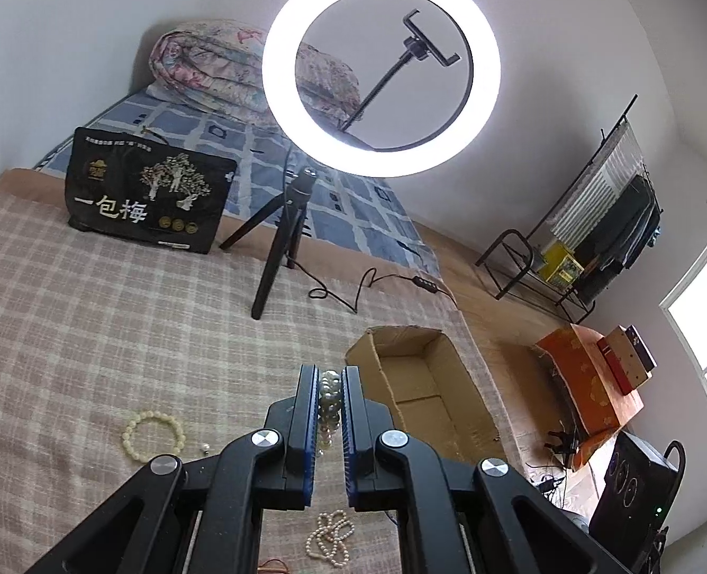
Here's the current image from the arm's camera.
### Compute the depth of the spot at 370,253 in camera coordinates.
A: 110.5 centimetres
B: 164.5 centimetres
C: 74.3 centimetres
C

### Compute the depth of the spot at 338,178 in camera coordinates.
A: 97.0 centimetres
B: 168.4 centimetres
A

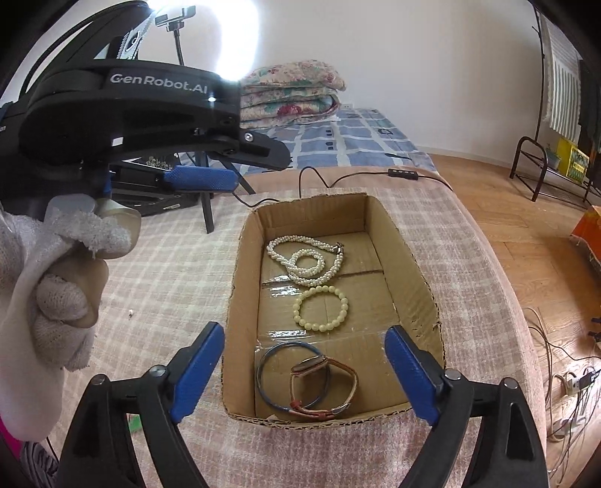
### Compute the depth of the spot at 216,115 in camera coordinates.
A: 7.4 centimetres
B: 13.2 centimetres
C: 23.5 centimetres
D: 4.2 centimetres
A

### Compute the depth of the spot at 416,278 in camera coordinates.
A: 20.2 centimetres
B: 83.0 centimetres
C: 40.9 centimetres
A

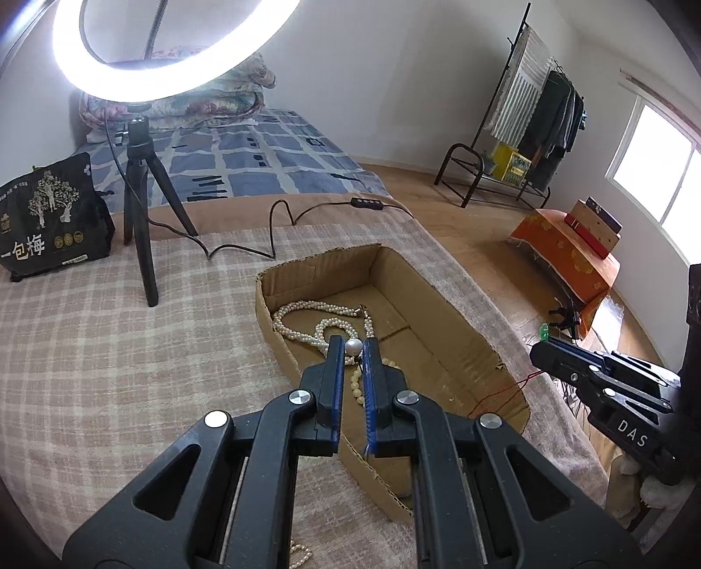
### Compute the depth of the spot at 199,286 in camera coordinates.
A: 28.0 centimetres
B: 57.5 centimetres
A

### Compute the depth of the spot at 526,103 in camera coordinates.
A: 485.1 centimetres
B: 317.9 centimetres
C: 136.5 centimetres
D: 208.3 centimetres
C

